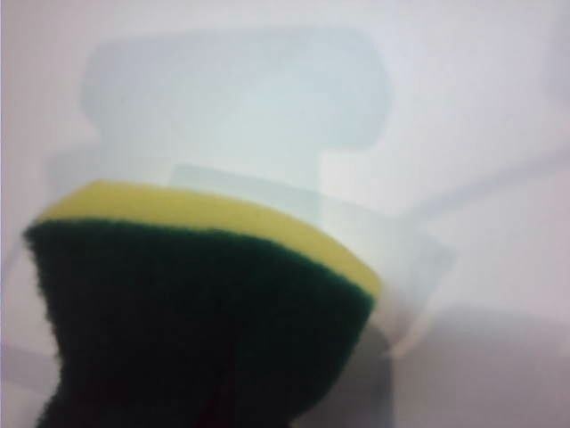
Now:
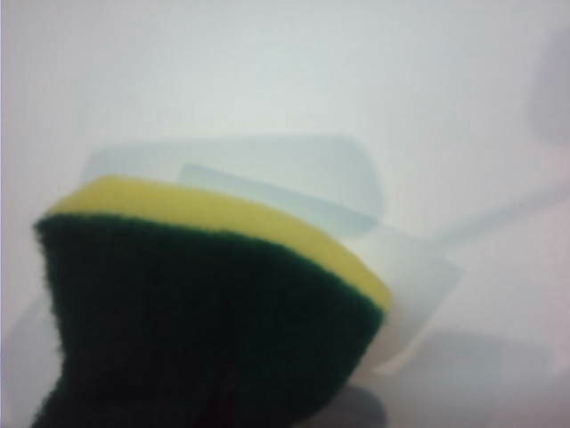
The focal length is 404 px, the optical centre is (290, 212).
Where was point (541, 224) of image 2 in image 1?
out of view
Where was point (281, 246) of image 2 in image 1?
moved
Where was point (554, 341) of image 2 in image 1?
out of view
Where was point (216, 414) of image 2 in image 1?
on the gripper
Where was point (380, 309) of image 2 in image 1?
moved
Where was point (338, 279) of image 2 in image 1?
moved
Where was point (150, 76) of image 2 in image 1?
out of view
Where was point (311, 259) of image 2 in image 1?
moved
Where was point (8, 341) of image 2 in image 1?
out of view
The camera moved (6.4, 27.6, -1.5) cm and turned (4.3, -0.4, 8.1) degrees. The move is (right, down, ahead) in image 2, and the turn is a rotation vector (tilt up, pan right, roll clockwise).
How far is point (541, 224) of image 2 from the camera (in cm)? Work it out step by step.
Match in image 1: out of view, so can't triangulate
Depth ≈ 8.6 cm
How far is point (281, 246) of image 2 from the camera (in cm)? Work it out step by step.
Match in image 1: it moved, so can't triangulate
Depth ≈ 9.7 cm
